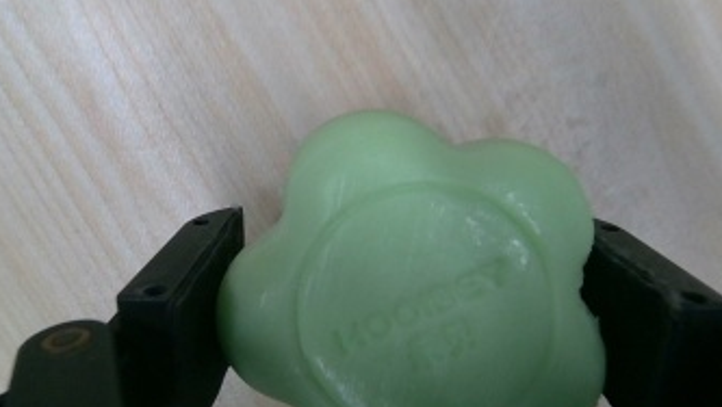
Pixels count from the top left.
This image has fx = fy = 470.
distance from camera to point (475,85): 109 mm.
distance from camera to the green flower-shaped soap located at (417,295): 65 mm.
distance from camera to point (159,392): 66 mm.
distance from camera to point (191,165): 110 mm.
distance from camera to point (458,14): 106 mm.
distance from camera to point (521,63): 108 mm.
depth of point (393,63): 107 mm.
